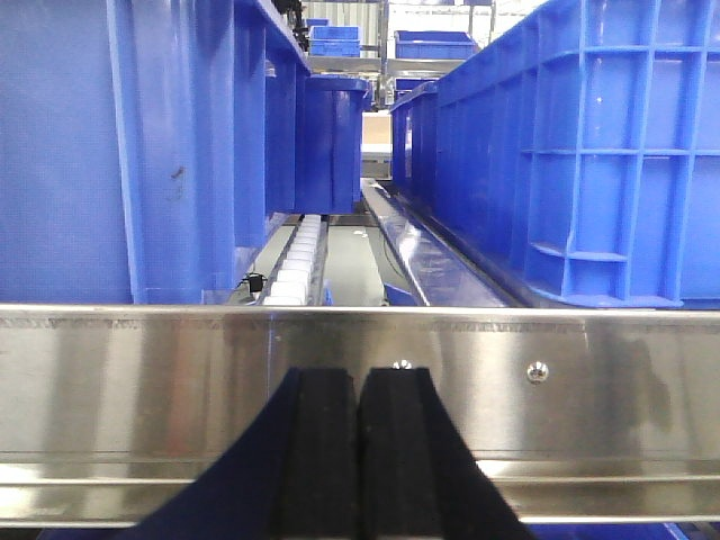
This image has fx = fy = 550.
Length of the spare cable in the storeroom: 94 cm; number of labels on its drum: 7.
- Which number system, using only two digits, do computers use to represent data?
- Binary
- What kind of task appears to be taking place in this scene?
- Handling or sorting storage bins
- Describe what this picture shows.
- Blue plastic bins stand on either side of a metal frame with a line of white rollers, with a dark gripper at the bottom and shelving in the background.
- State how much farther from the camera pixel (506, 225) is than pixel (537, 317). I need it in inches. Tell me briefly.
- Something like 5 inches.
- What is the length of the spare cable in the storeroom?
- 94 cm
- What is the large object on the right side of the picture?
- It is a blue plastic crate with a ribbed grid pattern on its side.
